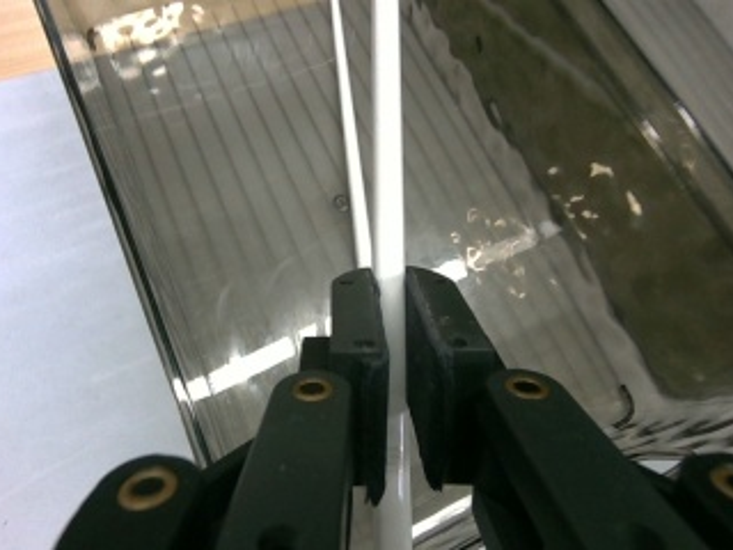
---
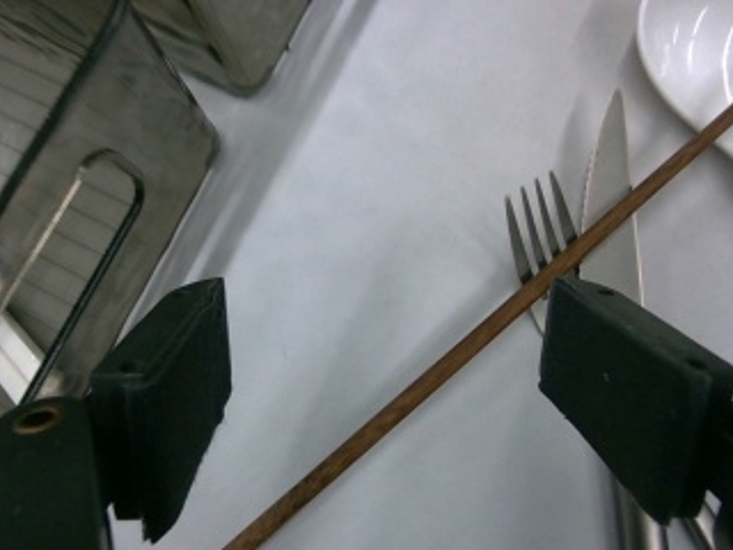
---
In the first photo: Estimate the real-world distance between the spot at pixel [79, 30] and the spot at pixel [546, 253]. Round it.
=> about 23 centimeters
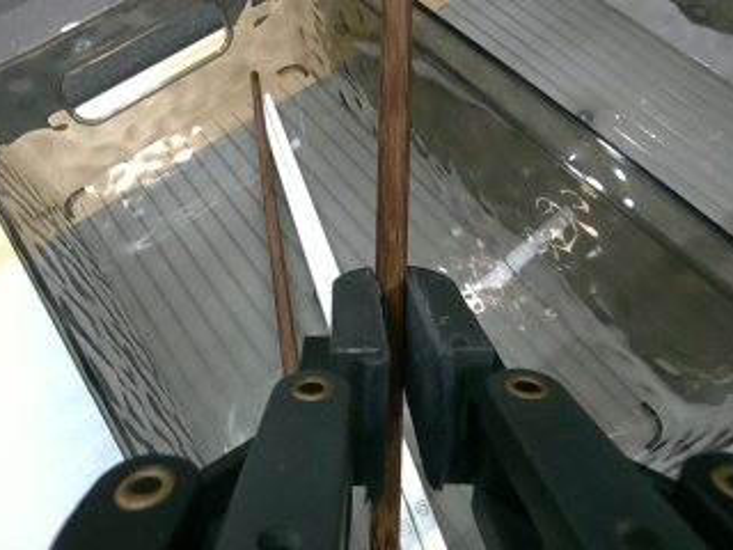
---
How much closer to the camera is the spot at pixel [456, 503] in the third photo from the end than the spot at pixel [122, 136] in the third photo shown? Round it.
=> 7 centimeters
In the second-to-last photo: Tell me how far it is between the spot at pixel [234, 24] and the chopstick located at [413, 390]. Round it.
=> about 13 centimeters
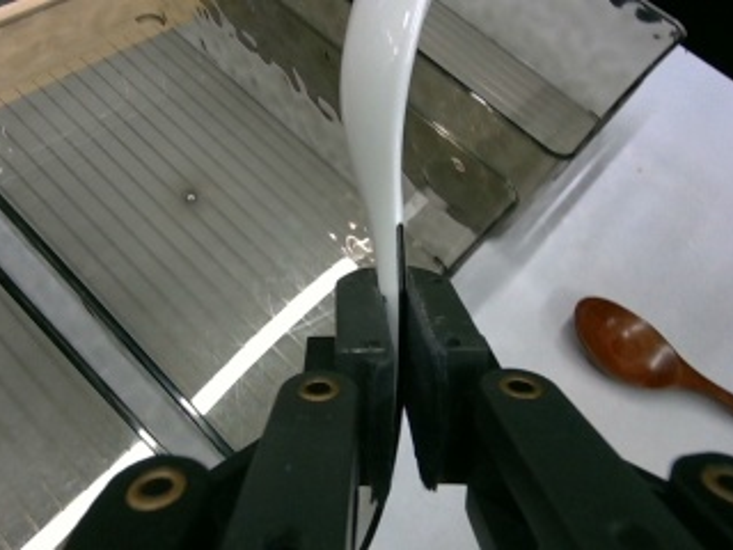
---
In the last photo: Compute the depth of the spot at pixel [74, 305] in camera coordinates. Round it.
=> about 22 centimeters
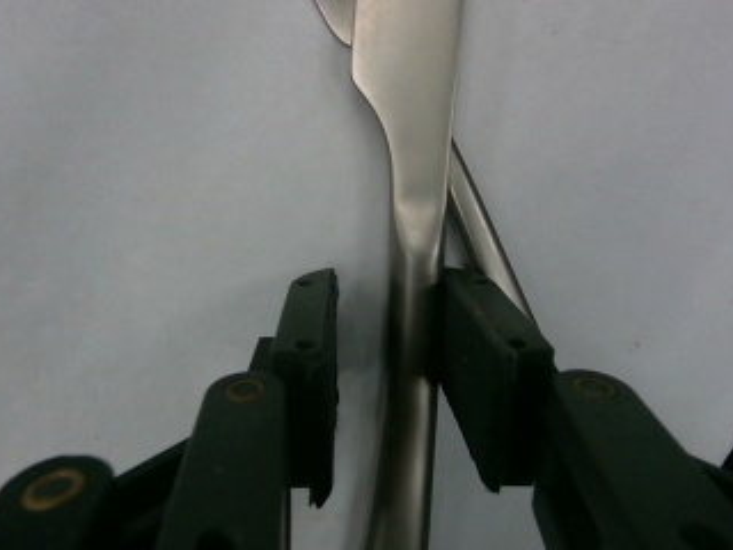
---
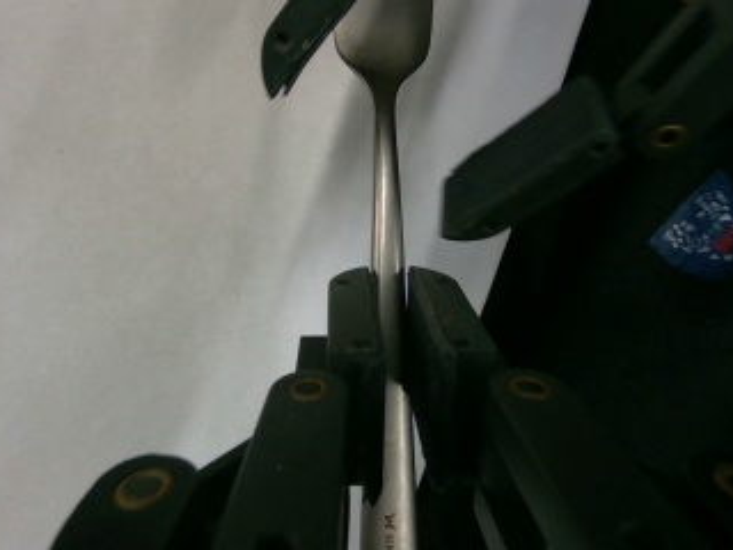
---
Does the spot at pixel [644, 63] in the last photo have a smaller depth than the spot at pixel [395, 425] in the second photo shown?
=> yes
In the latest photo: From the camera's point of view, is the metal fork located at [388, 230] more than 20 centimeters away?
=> no
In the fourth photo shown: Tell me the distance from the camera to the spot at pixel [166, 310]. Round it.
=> about 23 centimeters
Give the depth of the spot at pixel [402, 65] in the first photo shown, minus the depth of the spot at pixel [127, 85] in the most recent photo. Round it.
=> 9 centimeters
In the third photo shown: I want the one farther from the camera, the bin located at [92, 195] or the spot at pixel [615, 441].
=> the bin located at [92, 195]
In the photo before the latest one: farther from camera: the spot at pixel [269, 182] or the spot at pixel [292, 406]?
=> the spot at pixel [269, 182]
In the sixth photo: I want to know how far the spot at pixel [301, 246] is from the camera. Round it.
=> about 16 centimeters
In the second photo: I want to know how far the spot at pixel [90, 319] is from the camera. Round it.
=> about 15 centimeters
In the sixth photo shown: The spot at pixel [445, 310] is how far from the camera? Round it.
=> about 8 centimeters
